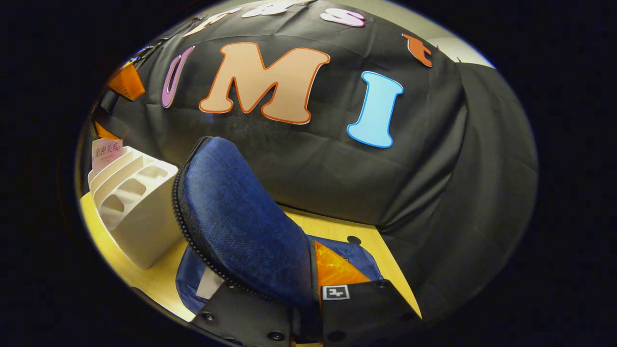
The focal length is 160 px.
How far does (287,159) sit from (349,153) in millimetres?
202

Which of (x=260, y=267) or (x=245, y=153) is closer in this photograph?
(x=260, y=267)

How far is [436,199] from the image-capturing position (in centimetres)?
56.1

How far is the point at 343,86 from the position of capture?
397 millimetres

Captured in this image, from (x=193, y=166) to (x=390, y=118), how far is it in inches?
21.78

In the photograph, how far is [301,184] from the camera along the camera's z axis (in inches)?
20.87

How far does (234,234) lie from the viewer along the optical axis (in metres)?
0.068

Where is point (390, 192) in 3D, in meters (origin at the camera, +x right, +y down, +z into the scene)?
(0.317, 0.063, 0.543)

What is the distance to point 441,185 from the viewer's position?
1.772ft

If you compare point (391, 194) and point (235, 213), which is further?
point (391, 194)

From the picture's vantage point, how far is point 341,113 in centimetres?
42.8

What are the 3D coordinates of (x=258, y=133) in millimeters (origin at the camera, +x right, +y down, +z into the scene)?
(-158, -156, 441)

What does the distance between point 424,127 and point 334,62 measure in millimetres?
432

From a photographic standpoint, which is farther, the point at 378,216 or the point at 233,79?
the point at 378,216

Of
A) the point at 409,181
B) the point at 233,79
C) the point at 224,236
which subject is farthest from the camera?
the point at 409,181

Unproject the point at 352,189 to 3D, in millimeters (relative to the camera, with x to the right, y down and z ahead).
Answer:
(156, 46, 535)

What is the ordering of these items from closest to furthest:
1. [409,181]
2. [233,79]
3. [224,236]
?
[224,236] → [233,79] → [409,181]

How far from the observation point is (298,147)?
18.41 inches

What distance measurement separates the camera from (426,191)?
0.544 metres

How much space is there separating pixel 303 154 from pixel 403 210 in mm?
507

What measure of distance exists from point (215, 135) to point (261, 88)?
0.768 feet

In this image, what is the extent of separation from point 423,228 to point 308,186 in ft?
2.183

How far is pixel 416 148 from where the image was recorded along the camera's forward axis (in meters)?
0.481
